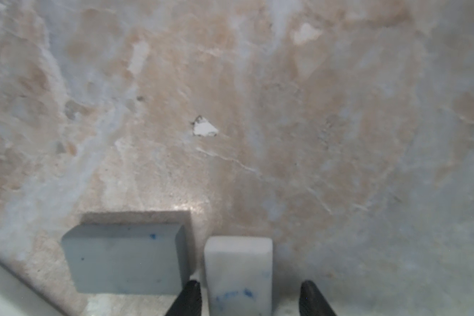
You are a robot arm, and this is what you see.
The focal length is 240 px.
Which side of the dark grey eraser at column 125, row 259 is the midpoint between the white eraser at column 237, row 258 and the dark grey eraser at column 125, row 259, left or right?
Right.
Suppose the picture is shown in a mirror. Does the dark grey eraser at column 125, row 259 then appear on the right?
Yes.
